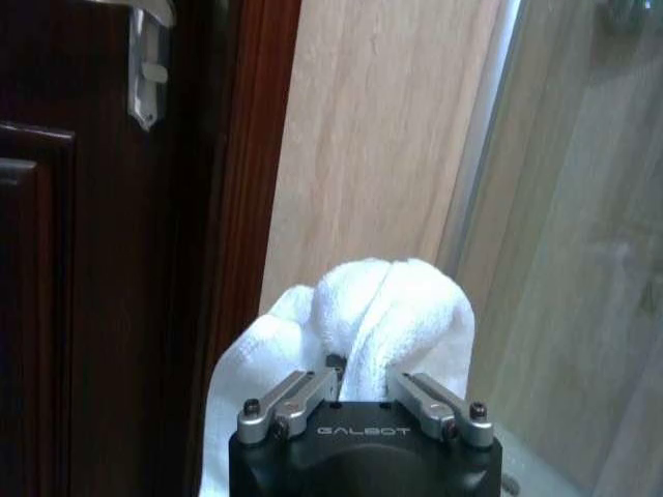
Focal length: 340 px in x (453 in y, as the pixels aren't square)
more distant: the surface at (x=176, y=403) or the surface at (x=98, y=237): the surface at (x=176, y=403)
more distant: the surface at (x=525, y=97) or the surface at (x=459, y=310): the surface at (x=525, y=97)
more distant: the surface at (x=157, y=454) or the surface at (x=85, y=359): the surface at (x=157, y=454)
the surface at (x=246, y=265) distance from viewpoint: 44.0 centimetres
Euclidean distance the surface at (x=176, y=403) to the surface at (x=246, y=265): 19.4 centimetres
